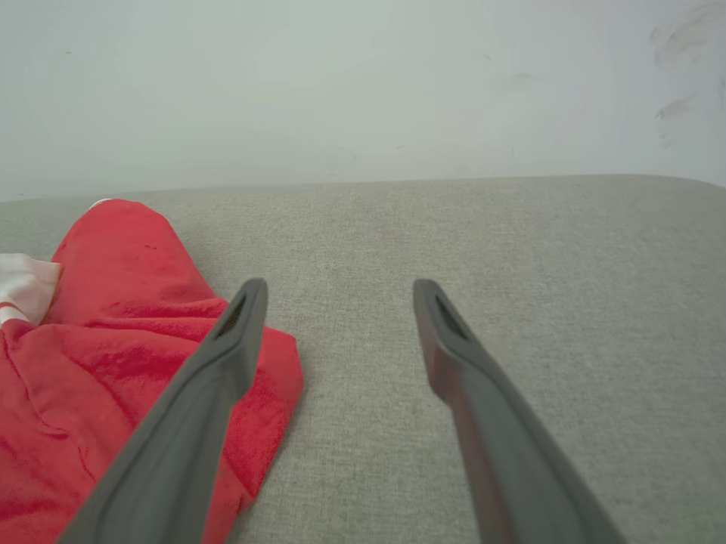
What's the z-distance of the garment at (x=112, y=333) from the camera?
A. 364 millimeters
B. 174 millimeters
B. 174 millimeters
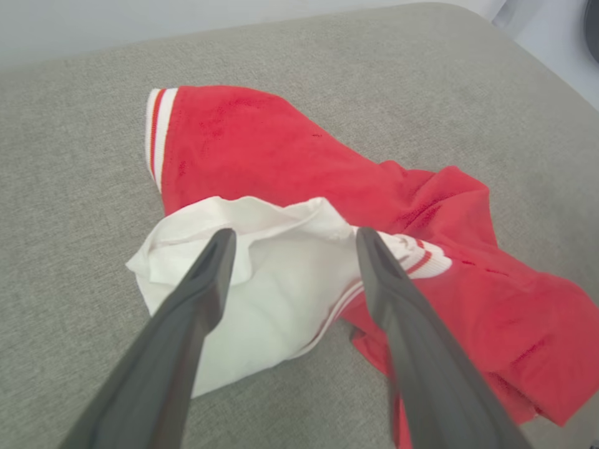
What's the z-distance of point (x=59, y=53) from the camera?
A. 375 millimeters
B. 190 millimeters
A. 375 millimeters
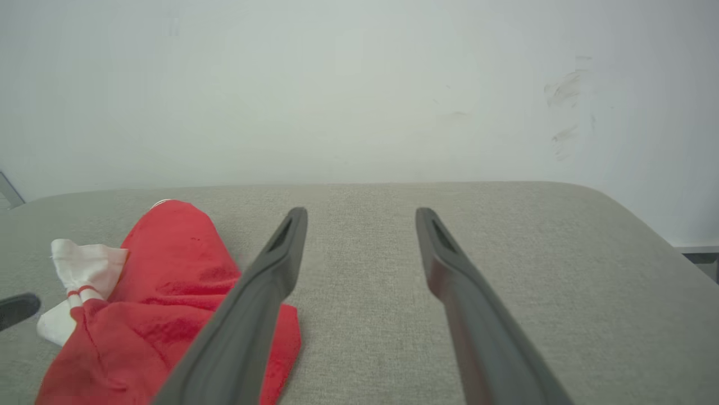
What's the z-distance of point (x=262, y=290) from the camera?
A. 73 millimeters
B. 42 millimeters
A. 73 millimeters
